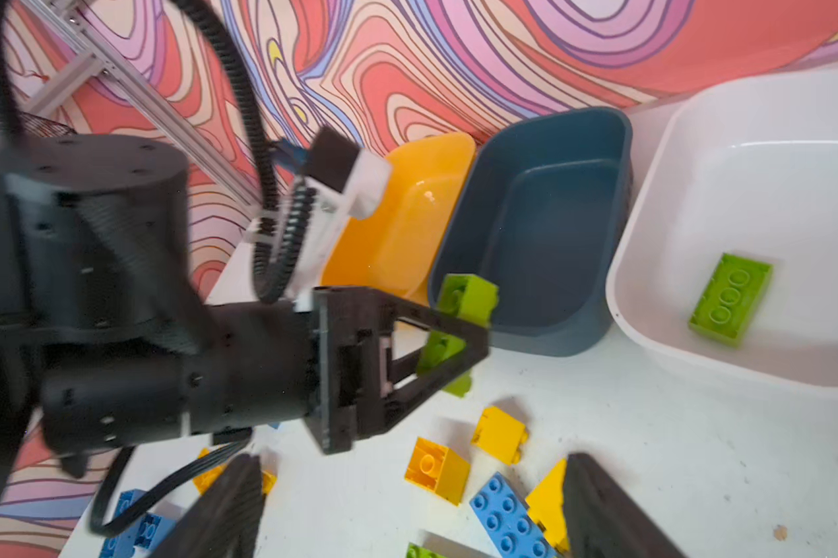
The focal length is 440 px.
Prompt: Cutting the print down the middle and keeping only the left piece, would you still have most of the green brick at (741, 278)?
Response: no

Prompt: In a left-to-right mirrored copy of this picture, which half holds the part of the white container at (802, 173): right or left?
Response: left

